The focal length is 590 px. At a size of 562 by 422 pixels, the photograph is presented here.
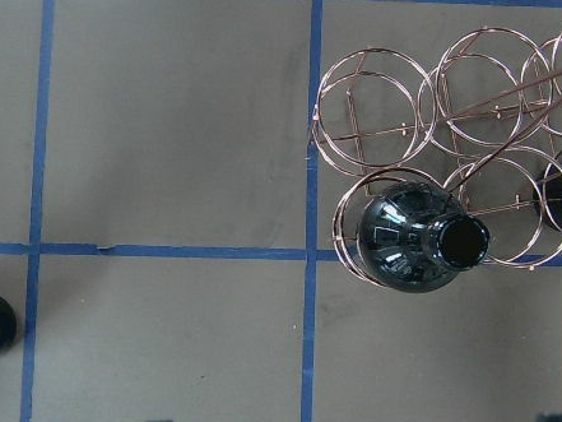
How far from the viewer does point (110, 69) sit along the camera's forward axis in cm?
53.9

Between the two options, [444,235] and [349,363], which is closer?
[444,235]

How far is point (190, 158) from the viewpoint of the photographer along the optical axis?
53.3cm

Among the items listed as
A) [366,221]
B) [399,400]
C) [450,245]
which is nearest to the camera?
[450,245]

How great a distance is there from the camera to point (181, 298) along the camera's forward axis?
527 millimetres

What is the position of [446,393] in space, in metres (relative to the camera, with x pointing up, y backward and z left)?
(-0.162, -0.517, -0.147)

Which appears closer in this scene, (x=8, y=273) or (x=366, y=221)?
(x=366, y=221)

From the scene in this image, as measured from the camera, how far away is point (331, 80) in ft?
1.753

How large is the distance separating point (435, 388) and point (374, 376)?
5.6 cm

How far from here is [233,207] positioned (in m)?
0.530

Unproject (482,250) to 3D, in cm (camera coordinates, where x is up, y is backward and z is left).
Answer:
(-1.8, -27.0, -9.4)

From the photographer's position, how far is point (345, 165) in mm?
531

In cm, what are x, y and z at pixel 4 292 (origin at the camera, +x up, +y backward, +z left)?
(-7.2, -53.2, 24.3)

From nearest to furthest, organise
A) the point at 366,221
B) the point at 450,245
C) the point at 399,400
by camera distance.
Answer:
the point at 450,245 → the point at 366,221 → the point at 399,400

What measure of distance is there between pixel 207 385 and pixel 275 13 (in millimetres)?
340

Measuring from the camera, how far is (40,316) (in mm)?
530

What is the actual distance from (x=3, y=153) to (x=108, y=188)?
99 millimetres

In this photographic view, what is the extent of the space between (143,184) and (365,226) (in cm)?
23.9

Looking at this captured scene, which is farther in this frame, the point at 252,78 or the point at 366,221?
the point at 252,78

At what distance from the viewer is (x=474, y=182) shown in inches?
20.70

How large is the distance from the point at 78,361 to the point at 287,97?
0.978 feet

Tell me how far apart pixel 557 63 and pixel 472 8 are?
9.5cm

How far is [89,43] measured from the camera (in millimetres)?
540
